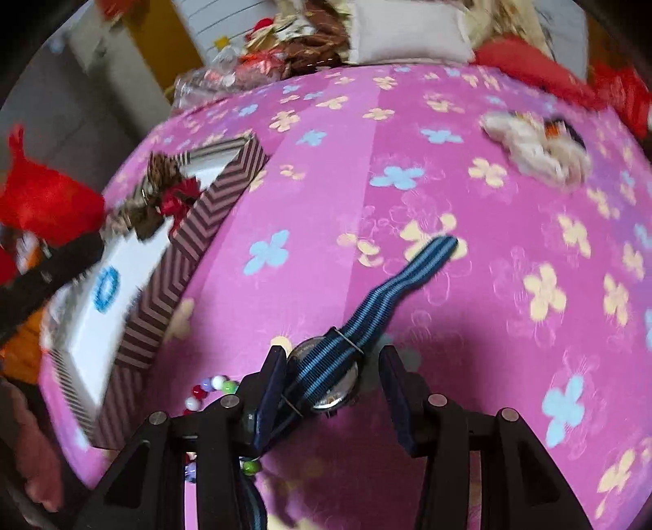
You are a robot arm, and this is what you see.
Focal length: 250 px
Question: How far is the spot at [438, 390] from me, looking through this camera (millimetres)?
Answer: 111 millimetres

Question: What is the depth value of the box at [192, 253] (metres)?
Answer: 0.184 metres

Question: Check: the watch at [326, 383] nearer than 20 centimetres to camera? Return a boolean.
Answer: true

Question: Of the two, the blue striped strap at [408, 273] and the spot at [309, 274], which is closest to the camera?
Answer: the blue striped strap at [408, 273]

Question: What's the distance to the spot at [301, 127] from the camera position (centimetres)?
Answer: 27.6 centimetres

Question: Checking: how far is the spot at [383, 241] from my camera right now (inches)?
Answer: 6.3 inches

